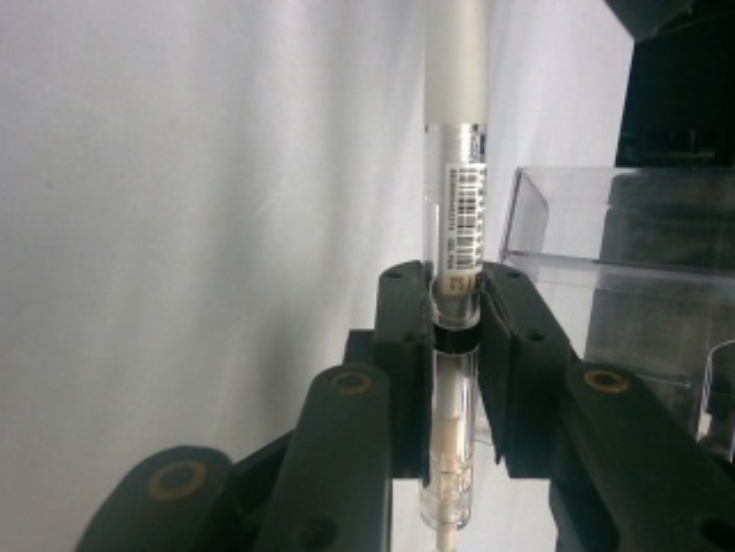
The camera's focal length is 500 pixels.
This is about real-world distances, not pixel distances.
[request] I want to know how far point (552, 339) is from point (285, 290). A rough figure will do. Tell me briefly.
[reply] Going straight from point (552, 339) to point (285, 290) covers 3 inches.
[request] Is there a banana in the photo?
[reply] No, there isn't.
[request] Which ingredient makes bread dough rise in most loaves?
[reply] Yeast.
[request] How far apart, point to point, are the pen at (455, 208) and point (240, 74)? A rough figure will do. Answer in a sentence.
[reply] Point (240, 74) lies at a distance from the pen at (455, 208) of about 2 inches.
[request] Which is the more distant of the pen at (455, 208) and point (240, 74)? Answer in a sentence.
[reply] As for the pen at (455, 208) and point (240, 74), the farther away is point (240, 74).
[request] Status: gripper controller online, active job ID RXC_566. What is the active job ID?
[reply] The active job ID is RXC_566.
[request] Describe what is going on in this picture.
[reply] A dark gripper is holding a clear pen with a whitish upper part and a barcode label between its two jaws. Behind it is a pale, softly shadowed surface. A clear plastic container and a dark area are on the right.
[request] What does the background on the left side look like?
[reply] It is a plain, whitish-grey surface with soft shadows.
